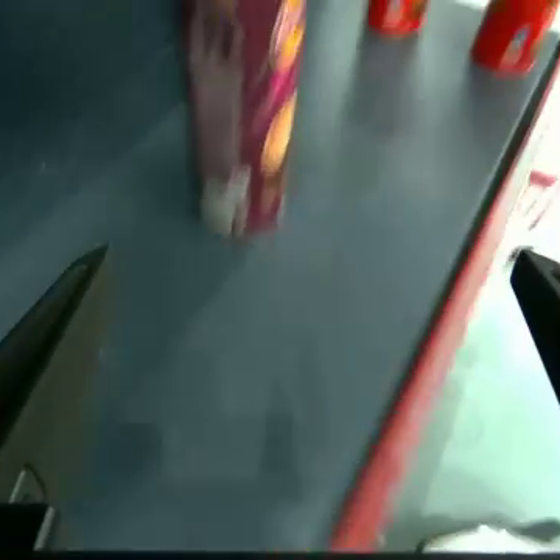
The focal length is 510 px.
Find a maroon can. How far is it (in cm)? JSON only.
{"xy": [245, 33], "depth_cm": 26.2}
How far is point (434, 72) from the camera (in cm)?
53.1
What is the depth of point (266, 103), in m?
0.298
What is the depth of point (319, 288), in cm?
36.6
